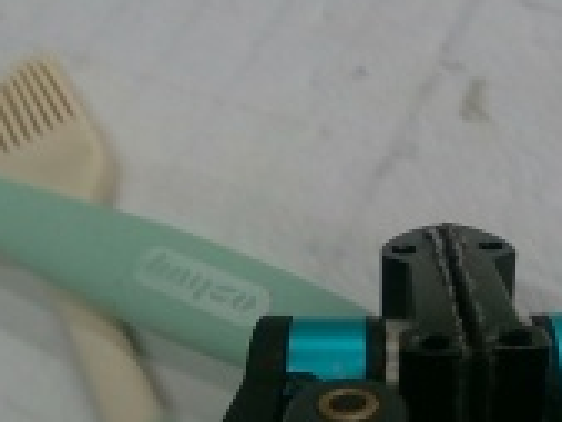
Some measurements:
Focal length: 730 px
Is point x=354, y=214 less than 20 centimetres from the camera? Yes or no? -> Yes
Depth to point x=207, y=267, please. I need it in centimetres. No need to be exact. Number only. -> 11
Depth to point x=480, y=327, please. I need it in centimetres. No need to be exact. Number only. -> 8
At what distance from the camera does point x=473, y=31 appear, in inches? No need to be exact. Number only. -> 6
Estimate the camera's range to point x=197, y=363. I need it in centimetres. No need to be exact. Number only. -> 12
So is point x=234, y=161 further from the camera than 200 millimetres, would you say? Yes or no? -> No
